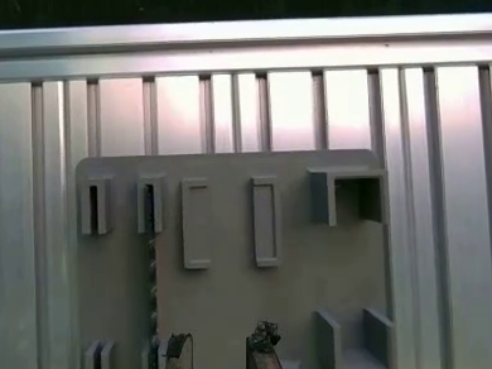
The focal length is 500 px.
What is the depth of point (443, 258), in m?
0.35
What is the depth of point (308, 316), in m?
0.34
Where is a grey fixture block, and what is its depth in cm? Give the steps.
Position in the image: (353, 362)
Edges: (319, 347), (391, 345)
Size in the image = √((391 - 319)² + (347 - 345)²) = 72 px
True size ≈ 4.4 cm
Depth = focal length × true size / size in the image = 500 × 4.4 / 72 = 30.6 cm
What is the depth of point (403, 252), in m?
0.35
